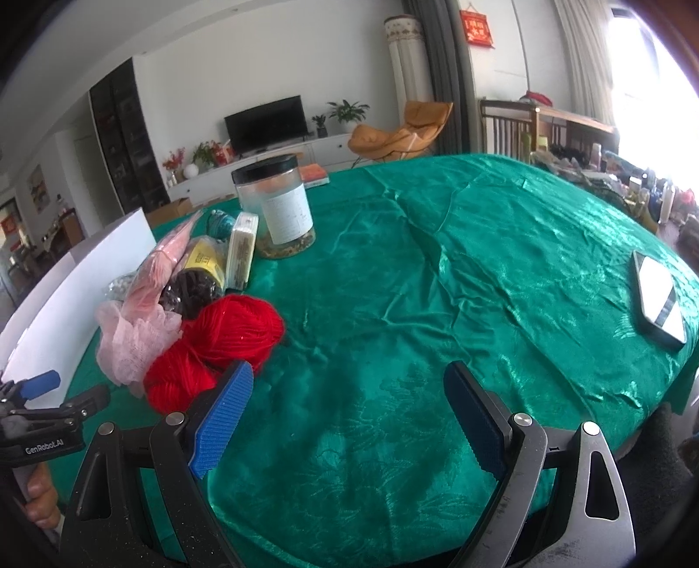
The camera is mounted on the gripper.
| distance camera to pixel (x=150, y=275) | 194 millimetres |
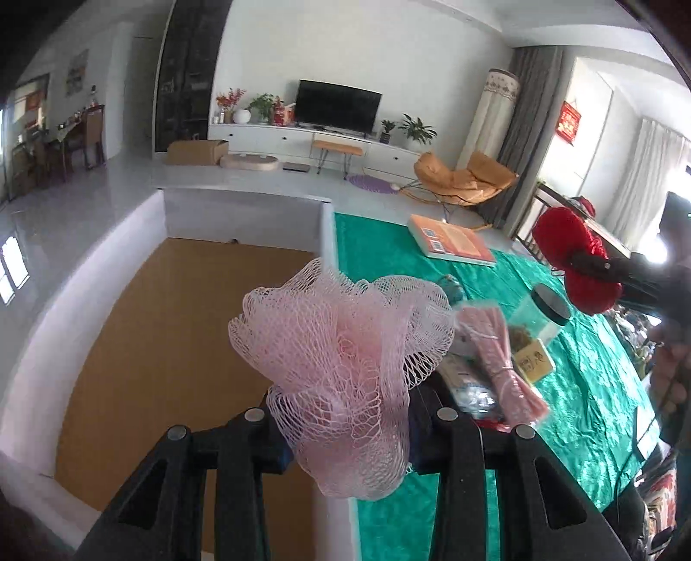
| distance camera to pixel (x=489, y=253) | 596 millimetres |
